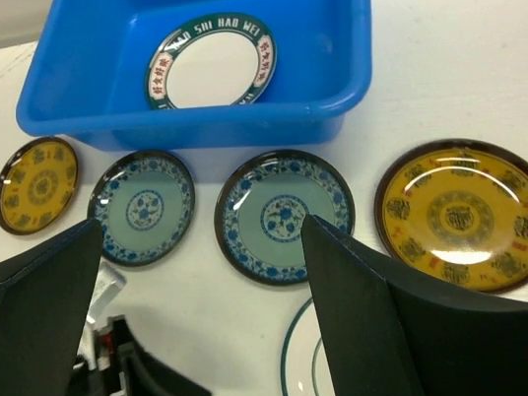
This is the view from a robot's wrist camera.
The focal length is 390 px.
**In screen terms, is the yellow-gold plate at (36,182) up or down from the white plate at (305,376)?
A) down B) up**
B

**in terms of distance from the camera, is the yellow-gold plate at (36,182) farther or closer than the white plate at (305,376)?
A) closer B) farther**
B

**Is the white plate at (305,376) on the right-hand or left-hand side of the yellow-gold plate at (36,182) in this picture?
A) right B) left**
A

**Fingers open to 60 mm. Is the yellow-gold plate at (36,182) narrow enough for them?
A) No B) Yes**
A

